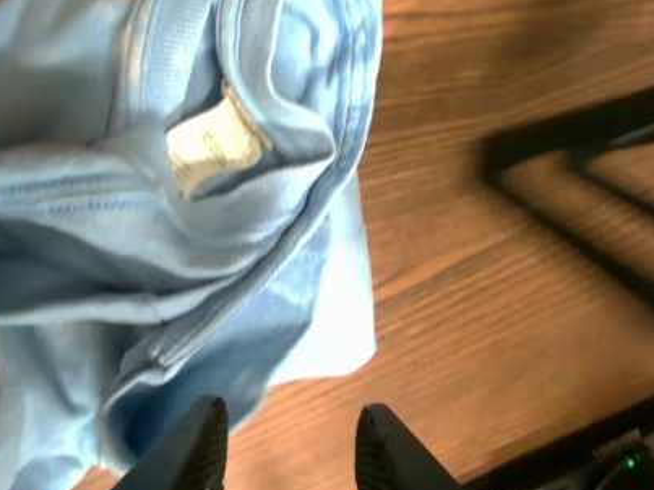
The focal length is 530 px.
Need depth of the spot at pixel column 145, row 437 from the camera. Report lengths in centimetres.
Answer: 18.9 centimetres or so.
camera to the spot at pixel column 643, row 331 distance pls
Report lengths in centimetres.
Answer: 40.2 centimetres.
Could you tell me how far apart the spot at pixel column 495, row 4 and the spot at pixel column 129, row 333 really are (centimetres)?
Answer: I'd say 20.8 centimetres.
